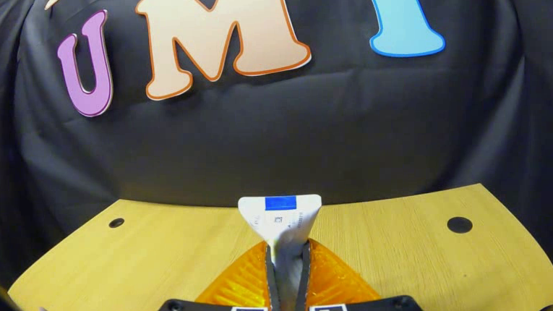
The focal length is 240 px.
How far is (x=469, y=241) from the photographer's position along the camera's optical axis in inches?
11.10

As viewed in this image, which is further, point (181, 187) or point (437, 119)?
point (181, 187)

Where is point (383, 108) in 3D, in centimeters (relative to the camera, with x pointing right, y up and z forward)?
(21.8, 10.6, 42.7)

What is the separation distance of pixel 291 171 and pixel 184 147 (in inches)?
10.29

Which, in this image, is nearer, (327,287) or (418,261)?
(327,287)

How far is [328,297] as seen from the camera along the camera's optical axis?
0.255 feet

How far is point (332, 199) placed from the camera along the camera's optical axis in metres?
0.53

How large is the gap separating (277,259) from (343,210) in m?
0.41

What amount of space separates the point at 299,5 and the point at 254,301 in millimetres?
515

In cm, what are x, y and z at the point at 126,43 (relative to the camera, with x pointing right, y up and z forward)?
(-38.3, 31.1, 42.5)

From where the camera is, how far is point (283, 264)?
11.7 cm

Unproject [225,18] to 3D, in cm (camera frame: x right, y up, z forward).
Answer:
(-11.2, 32.3, 39.7)

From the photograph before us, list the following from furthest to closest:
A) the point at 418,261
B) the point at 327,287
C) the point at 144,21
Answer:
the point at 144,21
the point at 418,261
the point at 327,287

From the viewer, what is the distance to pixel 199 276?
329 millimetres

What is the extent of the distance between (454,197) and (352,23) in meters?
0.50

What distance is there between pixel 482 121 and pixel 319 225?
502mm

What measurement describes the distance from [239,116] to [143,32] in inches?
13.74

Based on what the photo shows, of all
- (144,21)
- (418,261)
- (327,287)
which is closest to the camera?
(327,287)

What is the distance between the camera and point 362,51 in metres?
0.39

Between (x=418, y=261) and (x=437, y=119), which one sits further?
(x=437, y=119)

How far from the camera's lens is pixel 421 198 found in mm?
458

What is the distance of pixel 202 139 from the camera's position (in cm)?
50.9

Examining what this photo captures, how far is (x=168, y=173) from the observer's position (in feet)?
1.86
